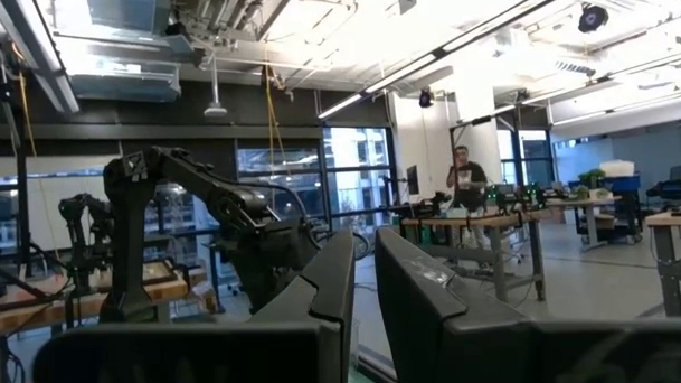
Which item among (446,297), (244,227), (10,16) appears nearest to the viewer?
(446,297)

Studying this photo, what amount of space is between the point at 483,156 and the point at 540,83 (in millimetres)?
1855

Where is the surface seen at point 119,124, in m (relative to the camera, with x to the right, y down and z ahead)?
(-2.506, -0.754, 4.058)

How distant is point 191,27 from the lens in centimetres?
341.0

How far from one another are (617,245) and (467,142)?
2400 mm

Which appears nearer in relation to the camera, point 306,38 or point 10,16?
point 10,16

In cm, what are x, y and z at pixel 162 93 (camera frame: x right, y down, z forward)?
(-201.5, -111.0, 407.2)

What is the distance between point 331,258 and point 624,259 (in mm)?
5089

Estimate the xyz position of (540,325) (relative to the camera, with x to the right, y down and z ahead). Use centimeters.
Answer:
(2.1, 1.4, 3.8)

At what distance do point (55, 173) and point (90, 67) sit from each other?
116.6cm

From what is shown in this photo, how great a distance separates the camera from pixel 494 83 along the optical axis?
490.0cm

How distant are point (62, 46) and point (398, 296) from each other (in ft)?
13.530

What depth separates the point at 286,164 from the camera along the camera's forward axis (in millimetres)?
4896

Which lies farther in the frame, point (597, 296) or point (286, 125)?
point (286, 125)

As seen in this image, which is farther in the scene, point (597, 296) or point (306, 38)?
point (306, 38)

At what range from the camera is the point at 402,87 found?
520.5 centimetres

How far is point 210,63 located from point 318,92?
1.612 meters

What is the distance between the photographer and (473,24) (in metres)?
3.864

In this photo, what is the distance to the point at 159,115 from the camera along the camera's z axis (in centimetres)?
426.3

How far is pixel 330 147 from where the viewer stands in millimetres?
5159

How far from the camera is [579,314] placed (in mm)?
2816

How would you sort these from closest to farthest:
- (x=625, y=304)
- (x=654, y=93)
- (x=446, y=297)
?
(x=446, y=297) < (x=625, y=304) < (x=654, y=93)

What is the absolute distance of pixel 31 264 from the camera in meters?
1.934
